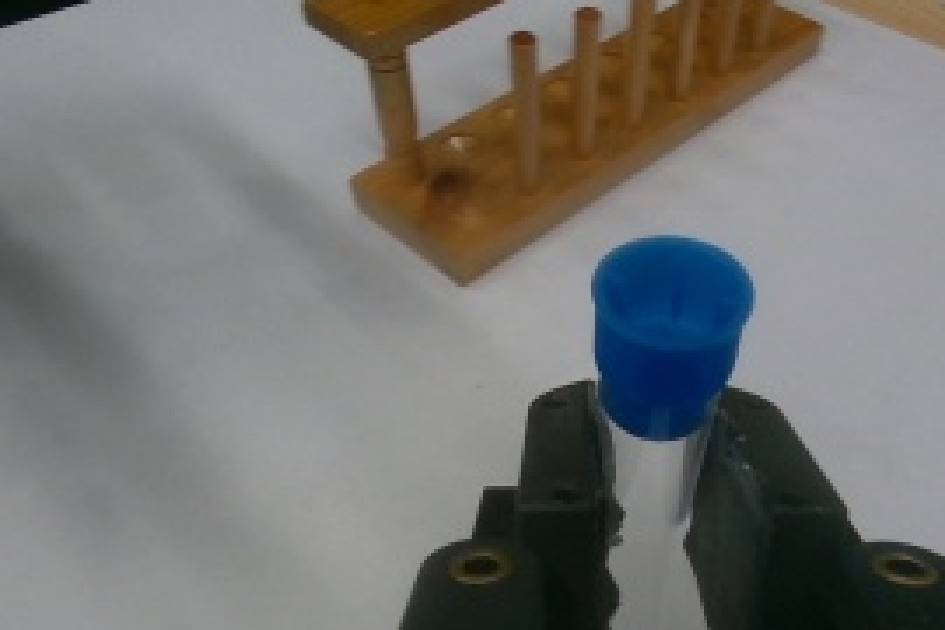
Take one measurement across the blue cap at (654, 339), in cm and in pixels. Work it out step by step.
Actual span ≈ 1.2 cm
Opposite edges: (596, 339), (740, 339)
Apparent span = 740 − 596 = 144 px
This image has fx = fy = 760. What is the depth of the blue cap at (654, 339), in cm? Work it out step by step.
Distance from the camera = focal length × actual span / apparent span = 760 × 1.2 / 144 = 6.3 cm
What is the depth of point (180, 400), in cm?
25.2
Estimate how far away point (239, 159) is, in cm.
33.2
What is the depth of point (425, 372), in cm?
25.9
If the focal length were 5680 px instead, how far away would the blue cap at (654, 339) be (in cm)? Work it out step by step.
Distance from the camera = focal length × actual span / apparent span = 5680 × 1.2 / 144 = 47.3 cm
